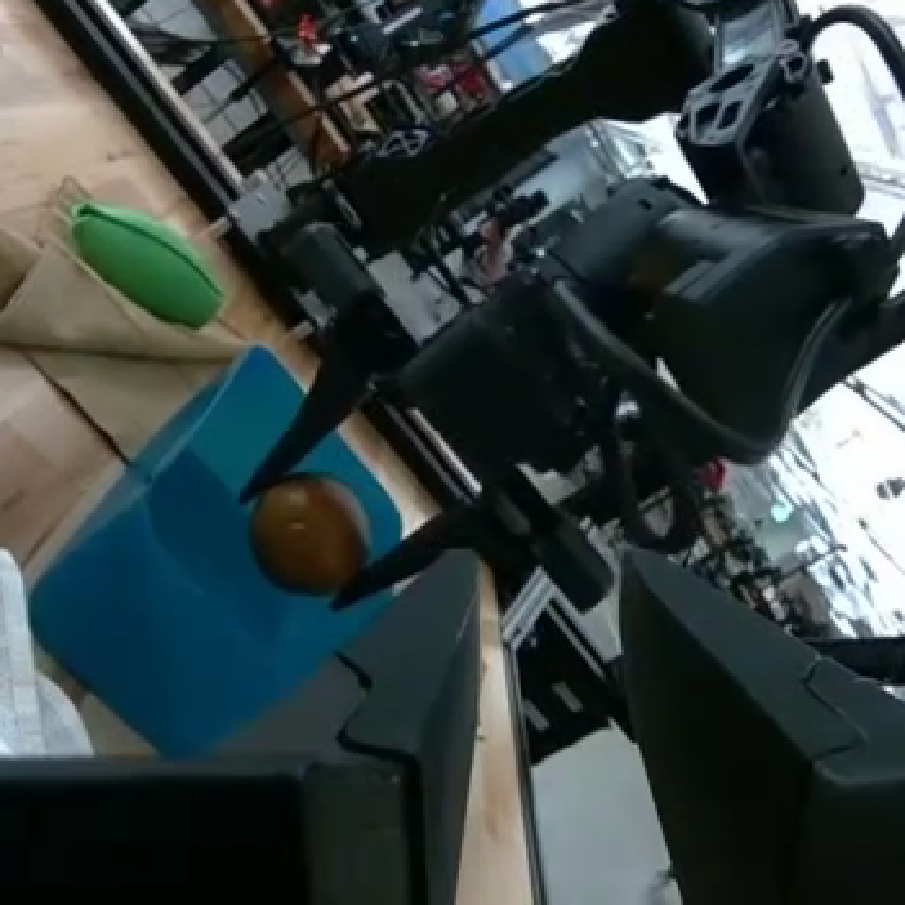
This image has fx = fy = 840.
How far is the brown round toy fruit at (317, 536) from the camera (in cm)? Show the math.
True size ≈ 4.1 cm
Edges: (251, 536), (367, 536)
Apparent size = 367 - 251 = 116 px
Distance from the camera = focal length · true size / apparent size = 840 · 4.1 / 116 = 29.7 cm
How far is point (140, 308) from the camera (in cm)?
45.8
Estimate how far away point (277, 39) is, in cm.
166.6
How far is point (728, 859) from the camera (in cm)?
7.3
